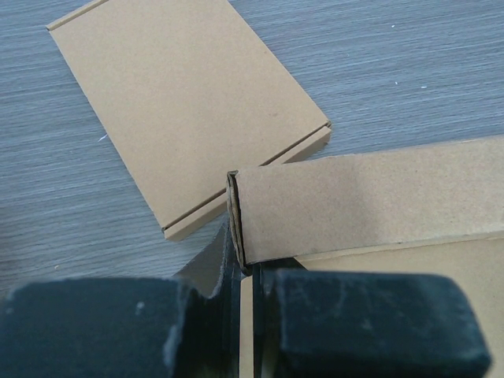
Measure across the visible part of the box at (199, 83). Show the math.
Actual size ≈ 13.0 cm
Endpoints: (109, 135), (265, 46)
Size in pixels = sqrt((265 - 109)^2 + (135 - 46)^2) = 180 px
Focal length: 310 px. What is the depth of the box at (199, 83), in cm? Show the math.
Depth = focal length * actual size / size in pixels = 310 * 13.0 / 180 = 22.4 cm
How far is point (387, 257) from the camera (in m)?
0.20
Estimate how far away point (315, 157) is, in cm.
23.3
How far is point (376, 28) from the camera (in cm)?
26.4
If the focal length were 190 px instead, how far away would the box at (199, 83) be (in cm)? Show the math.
Depth = focal length * actual size / size in pixels = 190 * 13.0 / 180 = 13.7 cm
